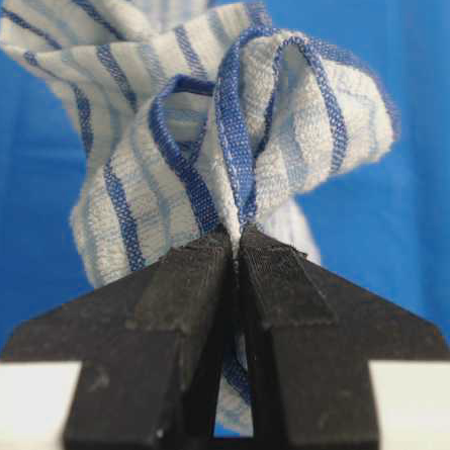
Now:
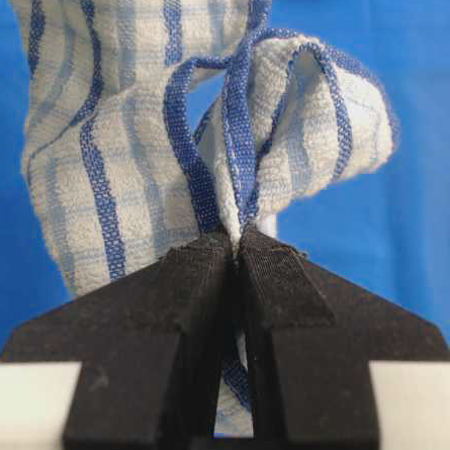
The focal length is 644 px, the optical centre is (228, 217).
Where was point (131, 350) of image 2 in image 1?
on the gripper
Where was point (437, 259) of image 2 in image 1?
out of view
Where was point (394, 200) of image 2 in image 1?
[421, 98]
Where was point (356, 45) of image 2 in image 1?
out of view
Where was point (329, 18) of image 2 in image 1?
out of view
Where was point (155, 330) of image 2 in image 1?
on the gripper
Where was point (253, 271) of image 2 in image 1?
on the gripper
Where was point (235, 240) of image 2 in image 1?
moved
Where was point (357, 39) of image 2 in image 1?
out of view
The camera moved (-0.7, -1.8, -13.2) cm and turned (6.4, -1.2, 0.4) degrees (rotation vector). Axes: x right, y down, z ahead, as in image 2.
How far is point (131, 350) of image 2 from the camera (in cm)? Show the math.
Same point in image 1: it moves with the camera, so can't triangulate
Depth by eye ≈ 8.9 cm
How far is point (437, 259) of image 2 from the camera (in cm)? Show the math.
Same point in image 1: out of view, so can't triangulate
Depth by eye ≈ 55.9 cm
